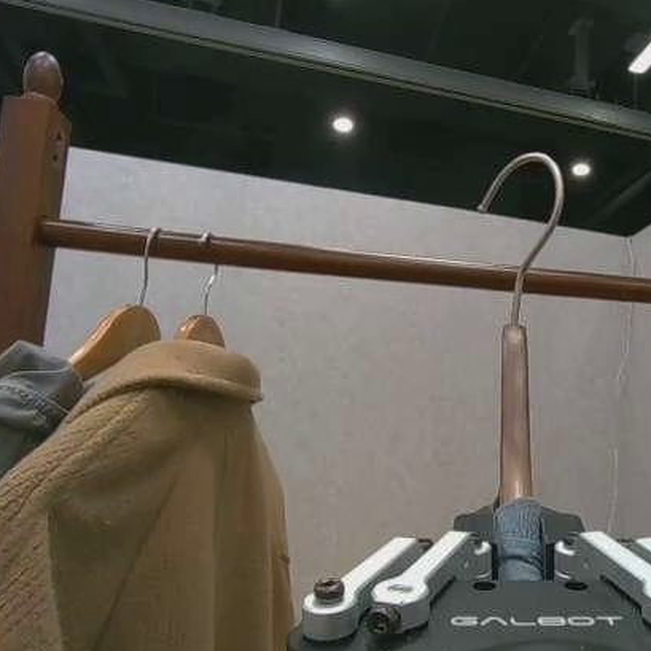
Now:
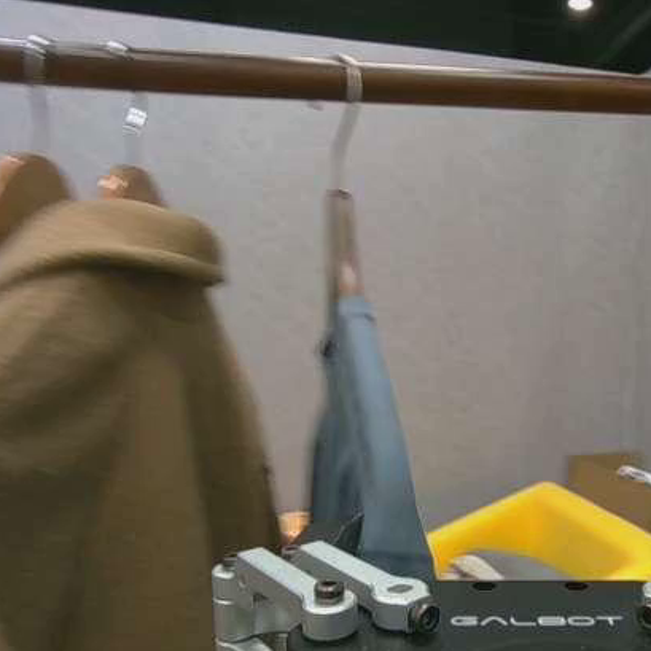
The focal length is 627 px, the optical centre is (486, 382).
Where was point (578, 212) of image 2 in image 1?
[569, 352]
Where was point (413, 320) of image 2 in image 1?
[409, 444]
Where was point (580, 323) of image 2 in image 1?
[567, 455]
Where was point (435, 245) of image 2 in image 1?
[435, 376]
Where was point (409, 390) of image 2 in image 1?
[401, 511]
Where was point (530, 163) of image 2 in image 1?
[526, 307]
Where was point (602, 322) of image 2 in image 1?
[589, 455]
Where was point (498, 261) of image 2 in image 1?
[493, 393]
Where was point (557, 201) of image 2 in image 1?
[550, 341]
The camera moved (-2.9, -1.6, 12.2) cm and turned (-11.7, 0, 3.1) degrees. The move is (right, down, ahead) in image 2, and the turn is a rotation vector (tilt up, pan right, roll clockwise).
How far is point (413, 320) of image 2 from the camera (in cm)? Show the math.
Same point in image 1: (409, 444)
Lens distortion: small
Corrected for the turn = (409, 444) rotated by (11.7, 0, -3.1) degrees = (409, 320)
Disparity in x = 409 - 413 = -4 px, too small to triangulate
Depth by eye: about 209.8 cm
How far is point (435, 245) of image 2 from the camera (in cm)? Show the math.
Same point in image 1: (435, 376)
Lens distortion: small
Corrected for the turn = (435, 376) rotated by (11.7, 0, -3.1) degrees = (430, 249)
Disparity in x = 430 - 435 = -5 px, too small to triangulate
Depth by eye: about 209.9 cm
